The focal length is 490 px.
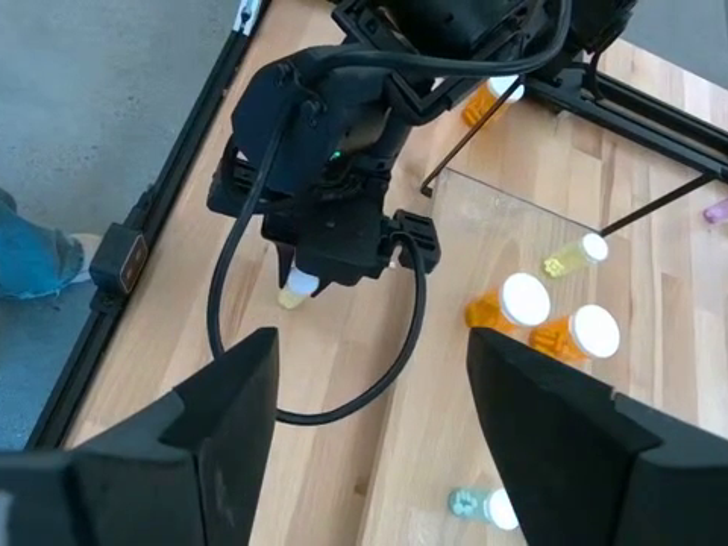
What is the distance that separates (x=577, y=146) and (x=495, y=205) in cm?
22.7

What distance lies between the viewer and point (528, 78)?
0.659 metres

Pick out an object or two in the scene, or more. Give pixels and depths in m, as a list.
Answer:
- bottle [302,288]: 0.408 m

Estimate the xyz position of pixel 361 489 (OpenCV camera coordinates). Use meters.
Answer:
(-0.003, 0.188, 0.429)

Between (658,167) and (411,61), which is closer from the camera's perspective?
(411,61)

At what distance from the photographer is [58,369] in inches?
41.61

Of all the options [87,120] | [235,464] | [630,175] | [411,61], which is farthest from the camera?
[87,120]

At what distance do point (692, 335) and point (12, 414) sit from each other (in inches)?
48.86

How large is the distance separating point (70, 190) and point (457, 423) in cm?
119.0

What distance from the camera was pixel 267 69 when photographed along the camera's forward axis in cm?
24.7

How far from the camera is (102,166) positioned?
4.106 feet

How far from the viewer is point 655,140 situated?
2.350ft

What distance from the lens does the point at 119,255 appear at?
0.370m

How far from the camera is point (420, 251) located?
0.372 metres

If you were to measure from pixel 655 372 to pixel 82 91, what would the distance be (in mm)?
1471

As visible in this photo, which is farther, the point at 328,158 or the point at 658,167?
the point at 658,167

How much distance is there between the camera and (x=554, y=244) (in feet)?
1.785

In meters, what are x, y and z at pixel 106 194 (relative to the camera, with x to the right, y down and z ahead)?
(-0.676, -0.206, 1.229)
